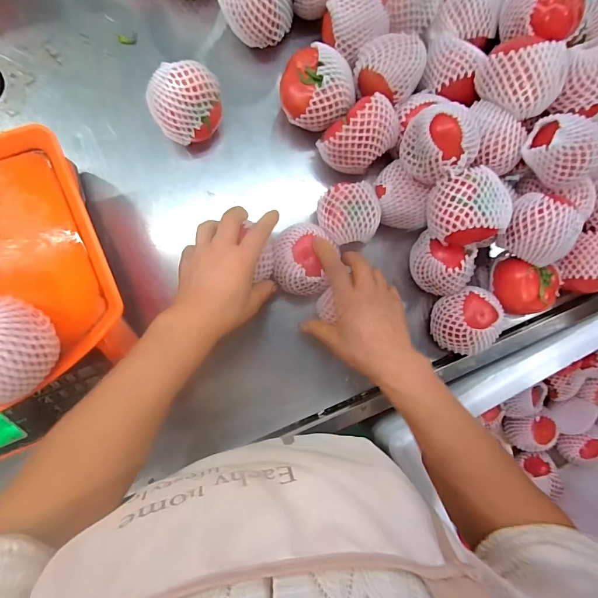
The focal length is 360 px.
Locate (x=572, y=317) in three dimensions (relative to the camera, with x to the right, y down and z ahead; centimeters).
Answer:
(36.9, 2.5, 48.8)

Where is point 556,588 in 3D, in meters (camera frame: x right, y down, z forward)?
(0.161, 0.180, 0.225)

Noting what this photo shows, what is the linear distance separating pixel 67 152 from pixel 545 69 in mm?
537

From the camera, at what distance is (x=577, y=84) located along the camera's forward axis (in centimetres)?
39.4

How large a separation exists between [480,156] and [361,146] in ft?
0.445

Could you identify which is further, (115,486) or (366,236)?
(366,236)

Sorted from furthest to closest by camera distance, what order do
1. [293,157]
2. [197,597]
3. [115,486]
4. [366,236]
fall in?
[293,157], [366,236], [115,486], [197,597]

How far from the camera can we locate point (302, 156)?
0.473m

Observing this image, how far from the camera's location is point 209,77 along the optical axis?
39.6 cm

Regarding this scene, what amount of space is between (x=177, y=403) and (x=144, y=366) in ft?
0.647

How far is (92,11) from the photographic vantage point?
1.459 feet

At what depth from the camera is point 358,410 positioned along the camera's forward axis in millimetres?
449

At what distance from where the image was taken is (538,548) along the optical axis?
26.6cm

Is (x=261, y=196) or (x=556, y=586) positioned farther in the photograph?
(x=261, y=196)

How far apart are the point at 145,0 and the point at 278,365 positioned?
49.9 centimetres

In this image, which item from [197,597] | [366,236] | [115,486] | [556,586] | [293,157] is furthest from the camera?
[293,157]

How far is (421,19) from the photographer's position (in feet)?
1.438

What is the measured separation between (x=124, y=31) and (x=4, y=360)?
422 mm

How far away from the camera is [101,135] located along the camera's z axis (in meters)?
0.448

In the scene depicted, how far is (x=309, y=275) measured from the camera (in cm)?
41.4

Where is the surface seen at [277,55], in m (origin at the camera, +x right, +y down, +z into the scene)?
(-0.027, -0.313, 0.464)

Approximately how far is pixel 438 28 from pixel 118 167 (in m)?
0.434
